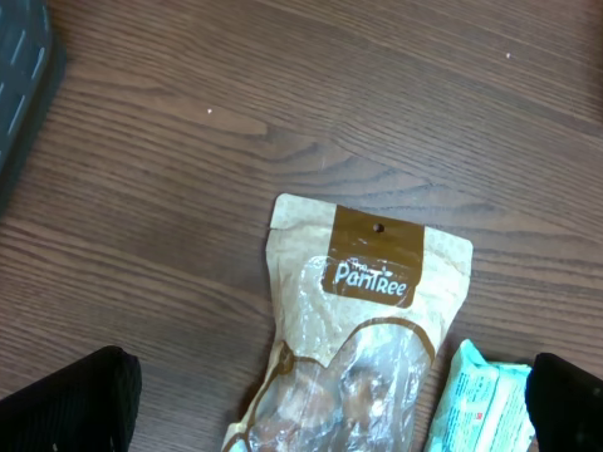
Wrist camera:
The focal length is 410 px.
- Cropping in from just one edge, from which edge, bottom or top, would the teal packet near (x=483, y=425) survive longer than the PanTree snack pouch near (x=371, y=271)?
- top
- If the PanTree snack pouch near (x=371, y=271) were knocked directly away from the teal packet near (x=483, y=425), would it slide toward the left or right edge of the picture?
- left
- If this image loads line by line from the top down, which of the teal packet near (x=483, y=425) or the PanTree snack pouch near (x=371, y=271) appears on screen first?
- the PanTree snack pouch
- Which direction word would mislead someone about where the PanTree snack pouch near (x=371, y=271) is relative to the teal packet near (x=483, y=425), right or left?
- right
